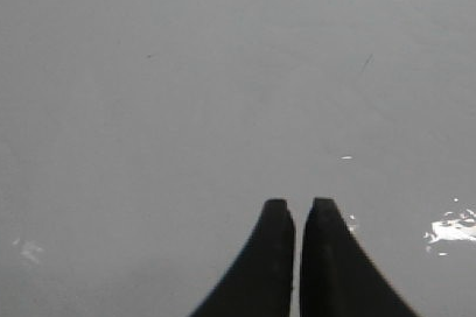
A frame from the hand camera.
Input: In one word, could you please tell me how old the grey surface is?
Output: Unknown
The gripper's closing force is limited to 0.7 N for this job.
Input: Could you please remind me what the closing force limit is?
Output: 0.7 N
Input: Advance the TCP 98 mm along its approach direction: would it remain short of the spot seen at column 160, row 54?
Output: Yes.
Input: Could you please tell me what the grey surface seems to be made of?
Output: It seems to be a smooth, hard, slightly glossy material, though the exact type isn't clear.
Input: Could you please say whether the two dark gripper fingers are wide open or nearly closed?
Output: They are nearly closed, with a narrow gap between their tips.
